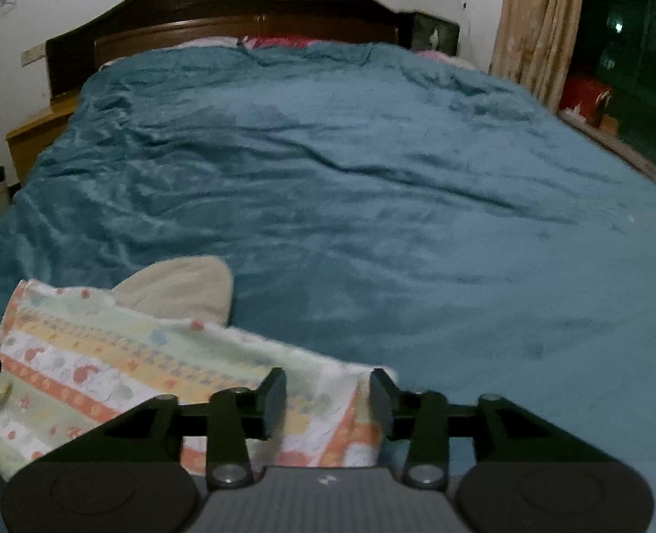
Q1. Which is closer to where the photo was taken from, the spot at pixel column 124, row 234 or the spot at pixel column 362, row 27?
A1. the spot at pixel column 124, row 234

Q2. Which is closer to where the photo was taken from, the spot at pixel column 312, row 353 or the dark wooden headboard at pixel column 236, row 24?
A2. the spot at pixel column 312, row 353

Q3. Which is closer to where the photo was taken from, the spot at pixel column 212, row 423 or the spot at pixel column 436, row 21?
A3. the spot at pixel column 212, row 423

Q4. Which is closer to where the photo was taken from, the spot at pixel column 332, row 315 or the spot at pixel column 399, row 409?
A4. the spot at pixel column 399, row 409

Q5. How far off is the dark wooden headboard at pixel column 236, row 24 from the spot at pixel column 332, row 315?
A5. about 72.6 inches

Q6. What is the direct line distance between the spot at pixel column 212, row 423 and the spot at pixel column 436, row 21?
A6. about 100.7 inches

